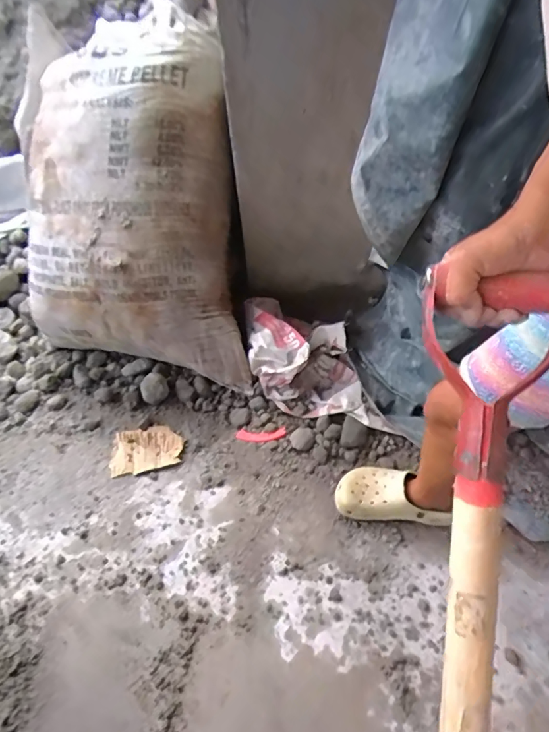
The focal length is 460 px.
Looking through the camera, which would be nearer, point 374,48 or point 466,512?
point 466,512

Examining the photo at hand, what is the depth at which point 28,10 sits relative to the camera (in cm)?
126.1

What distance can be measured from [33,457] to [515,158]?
1.140m

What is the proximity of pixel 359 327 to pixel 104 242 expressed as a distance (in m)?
0.663

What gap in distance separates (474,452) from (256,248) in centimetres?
93.9

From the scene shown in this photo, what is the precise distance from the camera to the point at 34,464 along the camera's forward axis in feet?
3.672

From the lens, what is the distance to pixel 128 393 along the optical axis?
3.961 ft

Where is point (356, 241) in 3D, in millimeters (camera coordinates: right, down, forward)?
(217, -325, 1183)

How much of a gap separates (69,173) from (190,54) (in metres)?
0.351

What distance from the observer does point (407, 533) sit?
0.938m

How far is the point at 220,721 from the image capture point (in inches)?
30.38

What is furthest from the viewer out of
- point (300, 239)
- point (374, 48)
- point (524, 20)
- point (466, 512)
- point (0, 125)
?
point (0, 125)

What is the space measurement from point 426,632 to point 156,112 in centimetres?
113.5

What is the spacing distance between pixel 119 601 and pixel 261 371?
526 millimetres

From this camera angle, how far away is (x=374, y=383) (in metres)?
1.120

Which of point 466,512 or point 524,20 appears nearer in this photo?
point 466,512

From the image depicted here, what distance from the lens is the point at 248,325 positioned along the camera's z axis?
1264mm

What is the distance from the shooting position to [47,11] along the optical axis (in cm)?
130.5

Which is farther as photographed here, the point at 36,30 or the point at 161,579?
the point at 36,30

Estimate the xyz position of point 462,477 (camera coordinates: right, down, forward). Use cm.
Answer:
(14.5, 8.5, 34.8)

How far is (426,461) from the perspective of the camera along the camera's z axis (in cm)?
74.9

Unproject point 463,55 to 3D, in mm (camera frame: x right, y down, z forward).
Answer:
(223, -366, 515)

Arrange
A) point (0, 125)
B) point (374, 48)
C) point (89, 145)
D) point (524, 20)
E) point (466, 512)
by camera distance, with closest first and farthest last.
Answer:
point (466, 512), point (524, 20), point (374, 48), point (89, 145), point (0, 125)
